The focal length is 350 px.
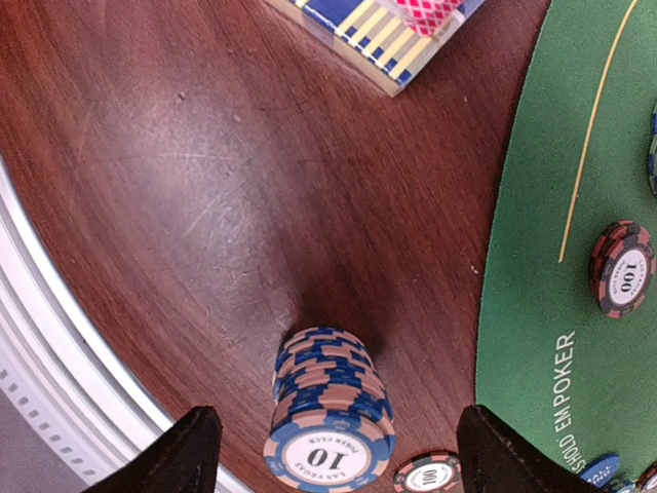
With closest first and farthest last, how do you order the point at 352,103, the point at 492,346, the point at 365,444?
the point at 365,444 → the point at 352,103 → the point at 492,346

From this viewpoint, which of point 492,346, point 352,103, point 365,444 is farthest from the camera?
point 492,346

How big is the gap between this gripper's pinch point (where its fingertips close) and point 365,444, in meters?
0.010

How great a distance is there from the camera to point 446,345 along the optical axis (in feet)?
0.449

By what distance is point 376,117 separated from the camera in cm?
11.4

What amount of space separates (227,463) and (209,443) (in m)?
0.100

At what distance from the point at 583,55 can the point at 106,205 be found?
0.676 feet

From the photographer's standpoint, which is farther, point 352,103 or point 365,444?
point 352,103

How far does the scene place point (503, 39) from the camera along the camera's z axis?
0.105 meters

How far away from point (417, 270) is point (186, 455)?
9.9 cm

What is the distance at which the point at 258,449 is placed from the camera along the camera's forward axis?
0.502 feet

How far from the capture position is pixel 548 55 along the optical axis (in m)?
0.104

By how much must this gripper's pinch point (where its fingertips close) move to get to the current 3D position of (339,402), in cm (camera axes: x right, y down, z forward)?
(0.0, -0.9, 0.2)

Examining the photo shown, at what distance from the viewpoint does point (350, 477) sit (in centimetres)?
9.6

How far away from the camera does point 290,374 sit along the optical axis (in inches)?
4.47

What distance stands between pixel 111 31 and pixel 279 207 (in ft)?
0.342

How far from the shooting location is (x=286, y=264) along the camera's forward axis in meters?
0.128

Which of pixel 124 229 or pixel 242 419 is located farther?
pixel 242 419

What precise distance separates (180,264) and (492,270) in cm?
12.2

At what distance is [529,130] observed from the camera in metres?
0.112

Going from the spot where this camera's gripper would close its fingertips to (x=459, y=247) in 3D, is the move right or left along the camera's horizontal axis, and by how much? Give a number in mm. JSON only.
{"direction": "right", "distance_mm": 46}

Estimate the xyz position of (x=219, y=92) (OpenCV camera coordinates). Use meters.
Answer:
(-0.041, -0.054, 0.112)

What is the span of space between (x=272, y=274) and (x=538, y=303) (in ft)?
0.365

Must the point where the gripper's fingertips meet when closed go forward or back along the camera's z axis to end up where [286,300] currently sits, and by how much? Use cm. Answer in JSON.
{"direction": "forward", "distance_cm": 3.9}

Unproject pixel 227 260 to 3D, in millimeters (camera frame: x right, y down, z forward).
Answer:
(-40, 6, 127)

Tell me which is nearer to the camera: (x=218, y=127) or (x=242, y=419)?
(x=218, y=127)

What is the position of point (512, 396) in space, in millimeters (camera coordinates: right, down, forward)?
(87, 74, 143)
